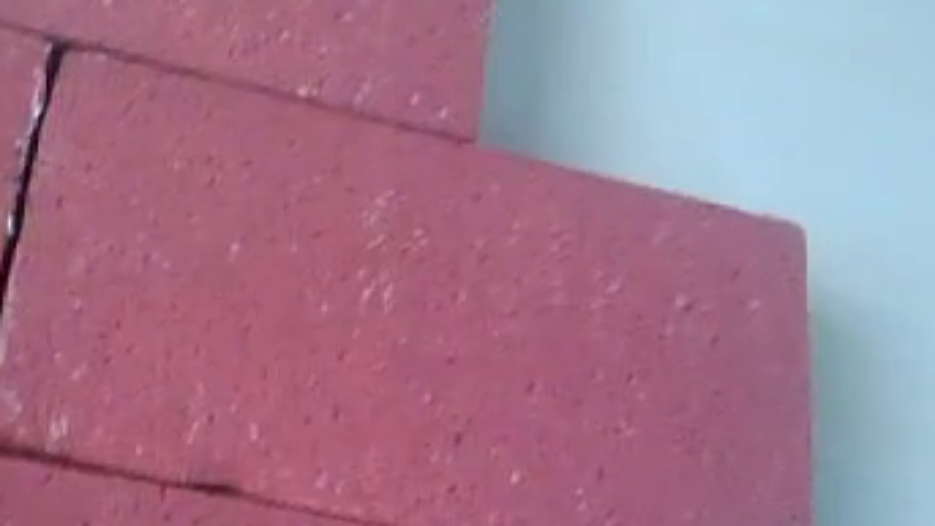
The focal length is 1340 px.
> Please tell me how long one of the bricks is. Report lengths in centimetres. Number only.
23.4
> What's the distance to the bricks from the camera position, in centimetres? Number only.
37.4
